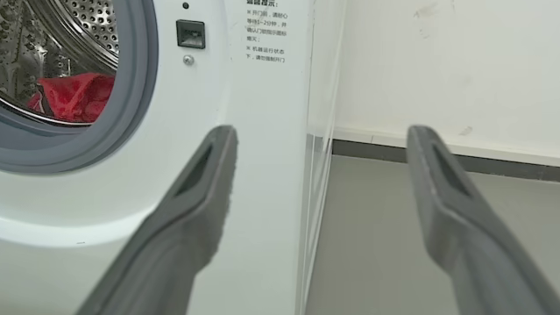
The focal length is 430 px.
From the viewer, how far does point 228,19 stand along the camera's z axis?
307 millimetres

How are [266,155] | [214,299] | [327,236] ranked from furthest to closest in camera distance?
[327,236] > [214,299] > [266,155]

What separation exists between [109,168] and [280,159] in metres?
0.185

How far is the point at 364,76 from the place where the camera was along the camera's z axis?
0.949m

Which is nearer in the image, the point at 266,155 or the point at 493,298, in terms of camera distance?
the point at 493,298

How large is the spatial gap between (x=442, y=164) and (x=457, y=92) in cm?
90.5

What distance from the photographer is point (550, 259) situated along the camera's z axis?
78.6 cm

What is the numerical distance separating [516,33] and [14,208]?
88.7cm

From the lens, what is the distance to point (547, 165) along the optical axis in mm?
948

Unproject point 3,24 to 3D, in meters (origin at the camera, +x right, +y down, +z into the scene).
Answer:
(-0.442, -0.213, 0.697)

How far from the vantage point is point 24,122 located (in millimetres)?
521

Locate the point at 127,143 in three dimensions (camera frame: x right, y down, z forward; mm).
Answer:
(-143, -14, 418)

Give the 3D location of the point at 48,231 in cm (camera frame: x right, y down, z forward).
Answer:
(-25.2, 7.9, 49.8)

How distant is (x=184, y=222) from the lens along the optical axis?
3.32 inches

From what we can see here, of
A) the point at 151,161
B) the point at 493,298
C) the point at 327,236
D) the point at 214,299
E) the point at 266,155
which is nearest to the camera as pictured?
the point at 493,298

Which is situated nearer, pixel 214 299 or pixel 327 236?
pixel 214 299

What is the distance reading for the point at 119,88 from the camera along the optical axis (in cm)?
37.8

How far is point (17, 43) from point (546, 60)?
98.2cm

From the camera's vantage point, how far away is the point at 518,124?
91.9 cm

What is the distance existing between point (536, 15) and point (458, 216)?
89.9cm

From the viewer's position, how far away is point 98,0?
0.732 metres

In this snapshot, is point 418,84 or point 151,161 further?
point 418,84

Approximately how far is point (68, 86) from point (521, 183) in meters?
0.935
